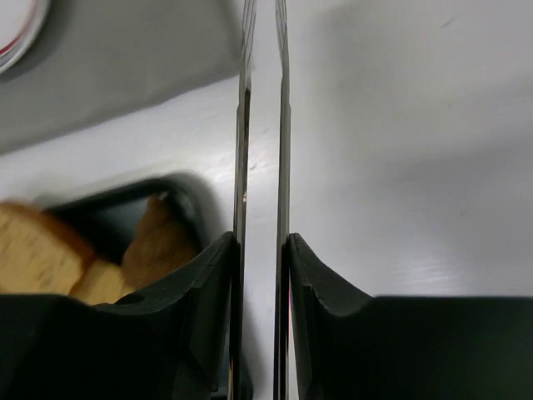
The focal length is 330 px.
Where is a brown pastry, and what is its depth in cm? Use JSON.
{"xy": [161, 247], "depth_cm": 27.1}
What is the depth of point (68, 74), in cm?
28.8
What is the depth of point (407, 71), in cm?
24.2
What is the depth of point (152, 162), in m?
0.296
